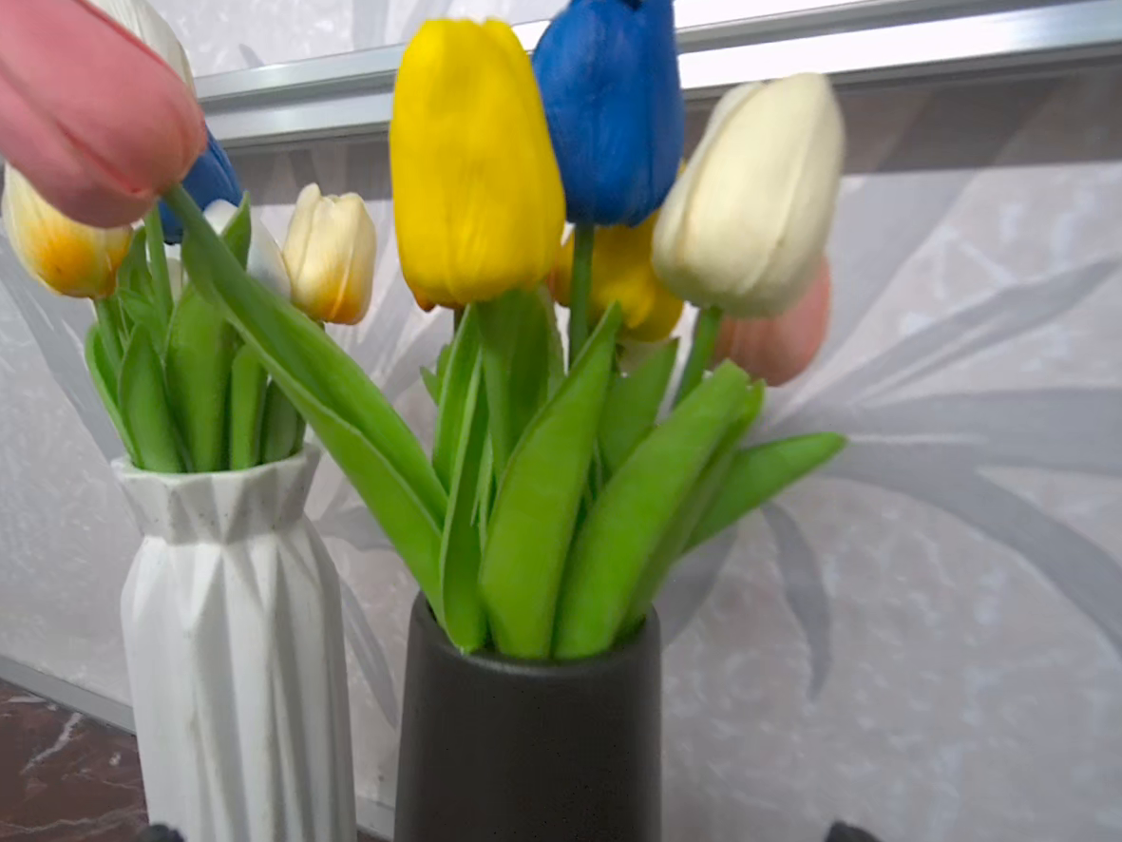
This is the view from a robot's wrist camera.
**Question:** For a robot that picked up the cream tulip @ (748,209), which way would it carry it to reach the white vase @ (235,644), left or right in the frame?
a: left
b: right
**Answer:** a

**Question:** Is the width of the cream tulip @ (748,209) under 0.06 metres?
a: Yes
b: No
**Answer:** a

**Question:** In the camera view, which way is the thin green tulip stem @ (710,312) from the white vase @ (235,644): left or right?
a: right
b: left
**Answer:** a

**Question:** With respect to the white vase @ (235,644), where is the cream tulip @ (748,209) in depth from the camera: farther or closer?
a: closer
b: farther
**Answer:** a

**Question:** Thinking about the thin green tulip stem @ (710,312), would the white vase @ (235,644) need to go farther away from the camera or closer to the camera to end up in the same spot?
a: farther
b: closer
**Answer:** b

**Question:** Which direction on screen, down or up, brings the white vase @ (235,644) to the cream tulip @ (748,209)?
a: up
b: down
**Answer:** a

